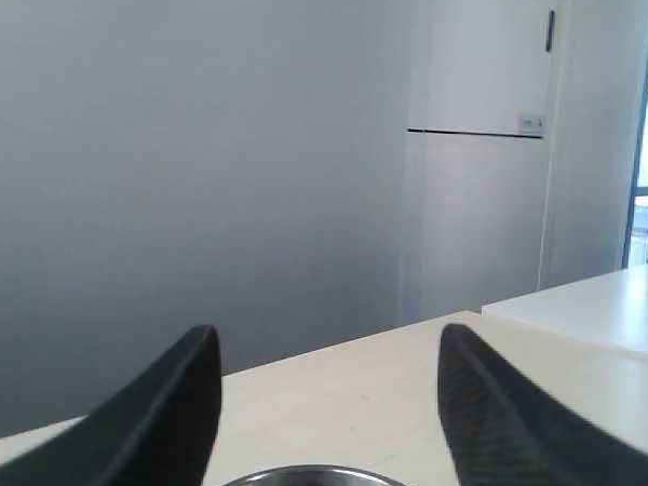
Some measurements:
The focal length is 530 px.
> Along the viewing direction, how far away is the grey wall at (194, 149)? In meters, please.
0.953 m
